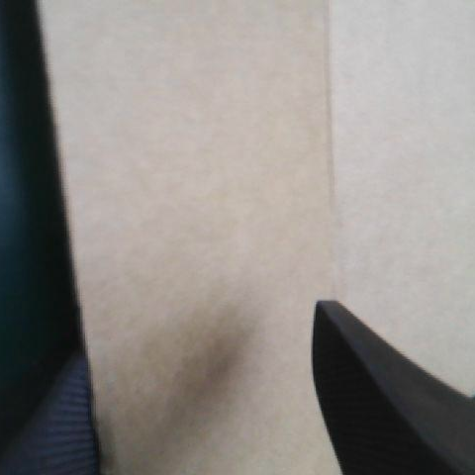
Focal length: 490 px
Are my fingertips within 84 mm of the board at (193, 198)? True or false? true
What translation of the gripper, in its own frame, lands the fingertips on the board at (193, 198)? left: 5 mm, up: 34 mm, forward: 8 mm
